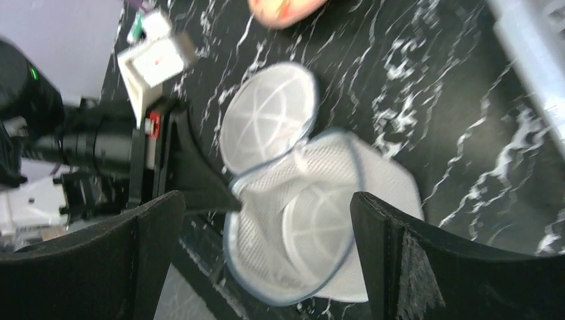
(1) Is the spot at (151, 166) farther from the camera than the spot at (83, 74)?
Solution: no
(2) Find the distance between the spot at (83, 74) and the spot at (335, 29).
Solution: about 602 mm
(3) Which is nearest the camera out of the spot at (490, 106) and the spot at (335, 29)?
Solution: the spot at (490, 106)
(4) Distance of the spot at (422, 243) relative to the spot at (362, 36)?
Solution: about 303 mm
(5) Which is the more distant of the spot at (362, 36) and the spot at (422, 243)?
Solution: the spot at (362, 36)
(6) What is the true 3D distance from the spot at (151, 166) to the spot at (266, 147)?
Solution: about 167 mm
(7) Estimate the distance between the camera and the spot at (266, 147).
Solution: about 379 mm
